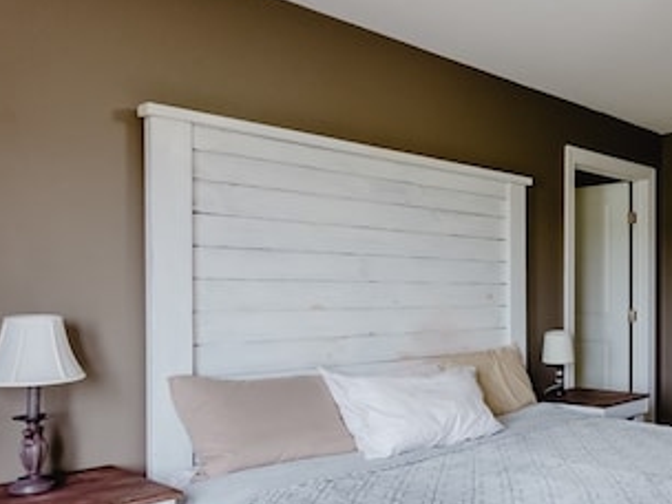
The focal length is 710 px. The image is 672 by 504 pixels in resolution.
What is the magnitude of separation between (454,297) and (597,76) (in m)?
1.52

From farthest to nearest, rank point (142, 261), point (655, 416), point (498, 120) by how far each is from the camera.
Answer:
1. point (655, 416)
2. point (498, 120)
3. point (142, 261)

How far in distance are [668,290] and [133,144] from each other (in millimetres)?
3965

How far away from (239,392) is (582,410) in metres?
1.85

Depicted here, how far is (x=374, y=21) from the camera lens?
3370mm

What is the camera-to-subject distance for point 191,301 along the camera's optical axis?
277cm

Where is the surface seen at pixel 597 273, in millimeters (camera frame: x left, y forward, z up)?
(-2010, 5198, -153)

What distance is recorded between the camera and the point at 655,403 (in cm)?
492

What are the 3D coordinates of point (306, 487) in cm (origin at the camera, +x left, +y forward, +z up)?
(9, 223, -74)

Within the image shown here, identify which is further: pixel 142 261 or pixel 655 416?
pixel 655 416

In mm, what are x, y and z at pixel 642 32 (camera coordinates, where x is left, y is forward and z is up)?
(-1440, 3220, 1041)

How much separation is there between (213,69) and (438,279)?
141 cm

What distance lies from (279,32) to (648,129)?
10.2 ft

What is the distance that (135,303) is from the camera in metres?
2.74

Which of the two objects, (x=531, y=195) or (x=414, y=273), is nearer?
(x=414, y=273)

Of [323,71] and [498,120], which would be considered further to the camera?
[498,120]

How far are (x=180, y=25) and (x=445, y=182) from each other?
1.39 meters

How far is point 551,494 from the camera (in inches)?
80.4

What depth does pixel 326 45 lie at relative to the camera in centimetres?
335

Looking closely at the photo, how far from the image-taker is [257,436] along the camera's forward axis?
2.56 metres

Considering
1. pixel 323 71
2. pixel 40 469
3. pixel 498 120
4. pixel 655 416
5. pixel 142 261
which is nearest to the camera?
pixel 40 469

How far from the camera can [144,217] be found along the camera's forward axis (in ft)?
9.03

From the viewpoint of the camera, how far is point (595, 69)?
3.78 meters
